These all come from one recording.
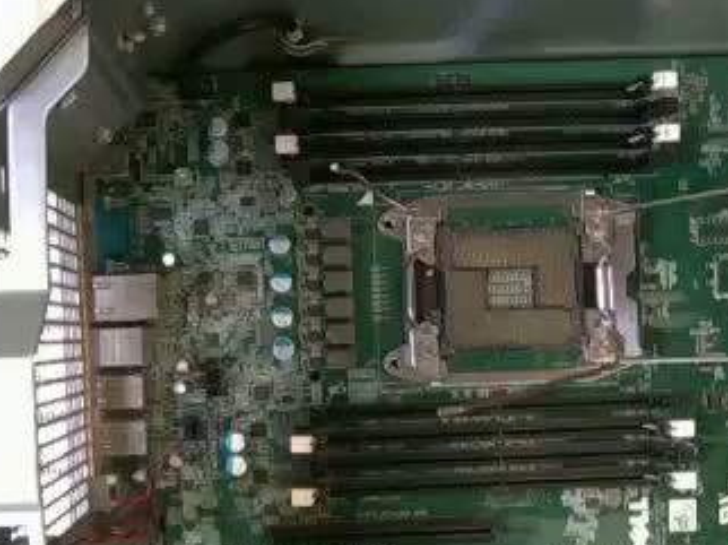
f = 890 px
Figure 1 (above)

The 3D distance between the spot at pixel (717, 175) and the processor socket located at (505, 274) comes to 94 mm.
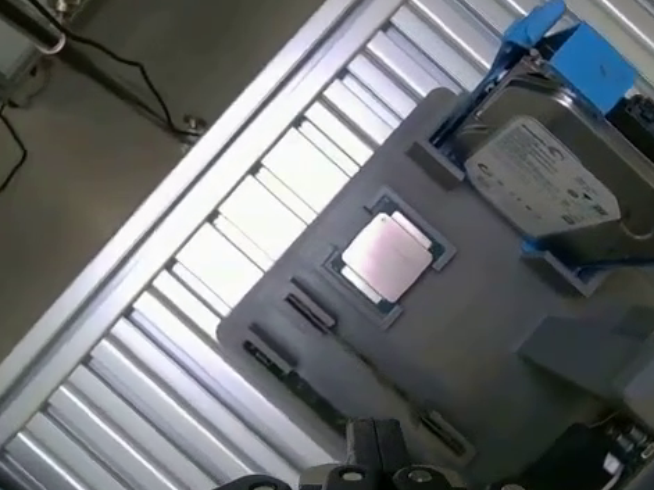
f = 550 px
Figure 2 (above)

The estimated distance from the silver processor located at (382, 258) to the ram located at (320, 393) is 91 mm.
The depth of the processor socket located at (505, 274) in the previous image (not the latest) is 364 mm.
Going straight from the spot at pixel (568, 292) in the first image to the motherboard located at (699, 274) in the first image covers 54 mm.
